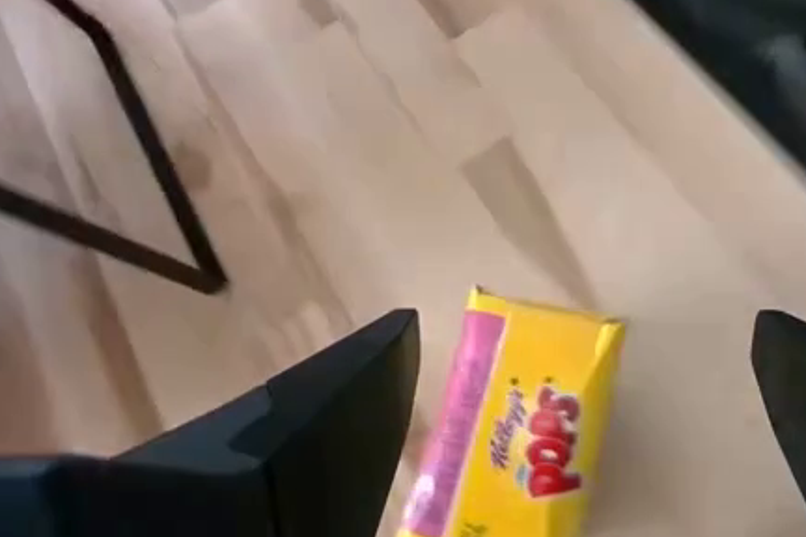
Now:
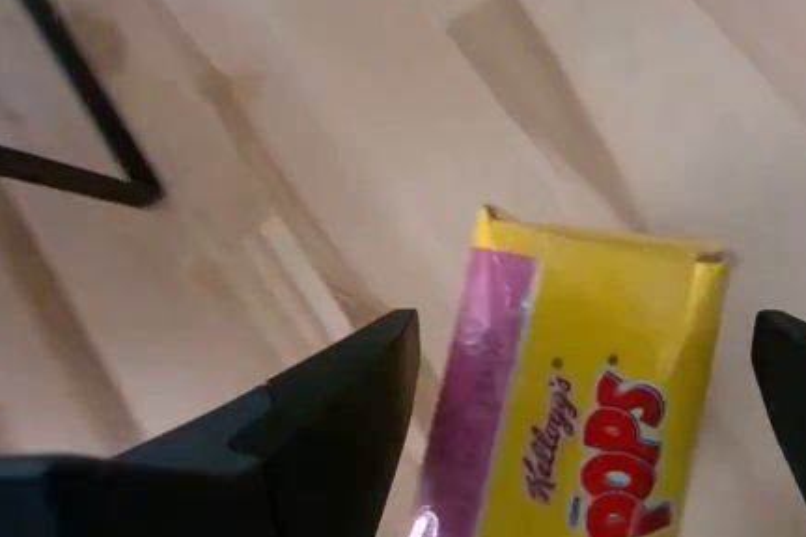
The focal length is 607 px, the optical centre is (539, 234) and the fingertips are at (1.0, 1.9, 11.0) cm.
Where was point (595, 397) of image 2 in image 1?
[537, 402]
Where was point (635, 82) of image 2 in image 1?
[600, 210]
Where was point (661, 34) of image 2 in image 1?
[622, 176]
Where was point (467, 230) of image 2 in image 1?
[462, 303]
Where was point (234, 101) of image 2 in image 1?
[290, 215]
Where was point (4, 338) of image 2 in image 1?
[80, 388]
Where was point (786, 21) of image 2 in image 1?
[721, 172]
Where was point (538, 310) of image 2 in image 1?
[504, 348]
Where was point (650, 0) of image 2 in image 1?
[614, 151]
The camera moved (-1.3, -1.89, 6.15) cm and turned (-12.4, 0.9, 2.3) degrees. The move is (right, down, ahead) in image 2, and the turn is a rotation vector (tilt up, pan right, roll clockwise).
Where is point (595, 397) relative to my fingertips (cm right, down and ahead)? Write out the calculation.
Match in image 1: (537, 402)
Lens distortion: small
With the camera's turn undone = (537, 402) rotated by (12.4, -0.9, -2.3) degrees = (532, 267)
Parallax in y = 267 - 397 = -130 px
Pixels from centre = 267 - 234 = 33 px
Depth = (focal length · move down - pixels from centre · move ahead) / parallax = (607 · (-1.89) - 33 · 6.15) / (-130) = (-1147.23 - 202.95) / (-130) = -1350.18 / (-130) = 10.4 cm
Right of the camera = (x - centre x) · depth / focal length = (595 - 539) · 10.4 / 607 = 1.0 cm
Down from the camera = (y - centre y) · depth / focal length = (397 - 234) · 10.4 / 607 = 2.8 cm
From the fingertips = (right, down, depth) - fingertips = (1.0, 2.8, 10.4) - (1.0, 1.9, 11.0) = (0.0, 0.9, -0.6) cm
Between the fingers? yes
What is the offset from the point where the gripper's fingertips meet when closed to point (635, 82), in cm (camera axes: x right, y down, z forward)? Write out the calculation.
Match in image 1: (600, 210)
Lens distortion: small
With the camera's turn undone = (600, 210) rotated by (12.4, -0.9, -2.3) degrees = (588, 73)
Parallax in x = 588 - 635 = -47 px
Pixels from centre = 588 - 539 = 49 px
Depth = (focal length · move right - pixels from centre · move ahead) / parallax = (607 · (-1.3) - 49 · 6.15) / (-47) = (-789.1 - 301.35) / (-47) = -1090.45 / (-47) = 23.2 cm
Right of the camera = (x - centre x) · depth / focal length = (635 - 539) · 23.2 / 607 = 3.7 cm
Down from the camera = (y - centre y) · depth / focal length = (82 - 234) · 23.2 / 607 = -5.8 cm
From the fingertips = (right, down, depth) - fingertips = (3.7, -5.8, 23.2) - (1.0, 1.9, 11.0) = (2.7, -7.7, 12.2) cm
Between the fingers? no
